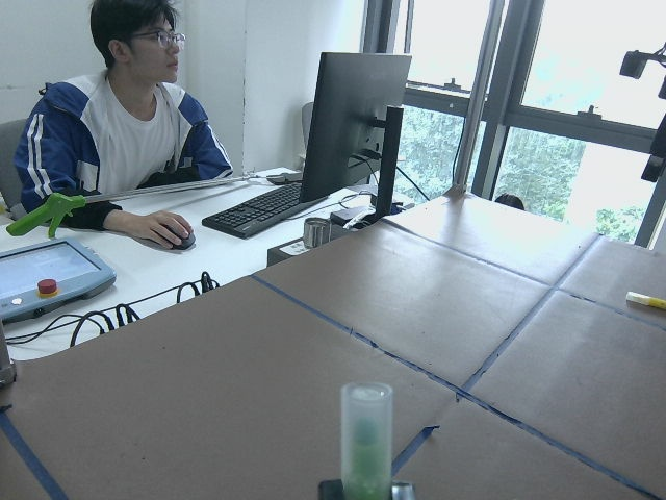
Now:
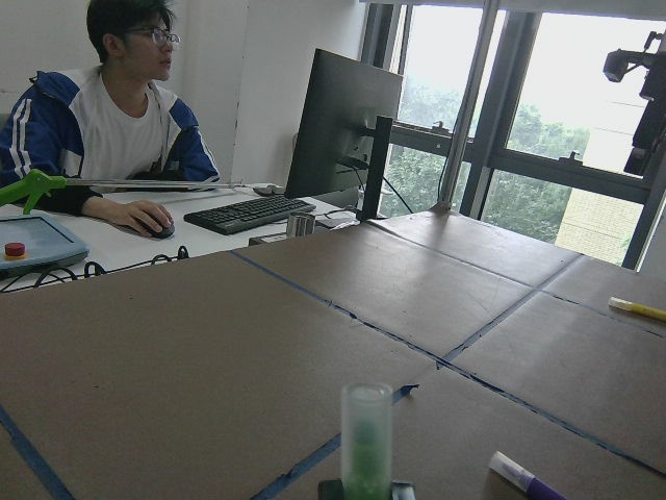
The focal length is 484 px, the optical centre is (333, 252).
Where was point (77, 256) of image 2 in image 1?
[105, 284]
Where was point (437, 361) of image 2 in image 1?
[456, 393]
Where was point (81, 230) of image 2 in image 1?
[106, 247]
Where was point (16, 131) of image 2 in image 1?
[31, 149]
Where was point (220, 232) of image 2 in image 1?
[238, 236]
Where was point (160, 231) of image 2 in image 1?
[180, 243]
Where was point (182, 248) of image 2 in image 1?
[205, 273]
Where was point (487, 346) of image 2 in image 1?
[505, 367]
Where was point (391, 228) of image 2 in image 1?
[407, 225]
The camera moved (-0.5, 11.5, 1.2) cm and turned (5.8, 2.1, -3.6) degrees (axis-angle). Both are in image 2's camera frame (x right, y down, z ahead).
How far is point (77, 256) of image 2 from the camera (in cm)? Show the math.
Match in image 1: (105, 284)
Lens distortion: small
Without the rotation = (105, 284) rotated by (-5.8, -2.1, 3.6) degrees = (77, 319)
Disparity in y = 319 - 256 = 63 px
Pixels from centre = 319 - 252 = 67 px
Depth = (focal length × move down - pixels from centre × move ahead) / disparity = (484 × 11.5 - 67 × 1.2) / 63 = (5566 - 80.4) / 63 = 5485.6 / 63 = 87.1 cm
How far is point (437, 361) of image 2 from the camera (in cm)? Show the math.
Match in image 1: (456, 393)
Lens distortion: small
Without the rotation = (456, 393) rotated by (-5.8, -2.1, 3.6) degrees = (431, 454)
Disparity in y = 454 - 361 = 93 px
Pixels from centre = 454 - 252 = 202 px
Depth = (focal length × move down - pixels from centre × move ahead) / disparity = (484 × 11.5 - 202 × 1.2) / 93 = (5566 - 242.4) / 93 = 5323.6 / 93 = 57.2 cm
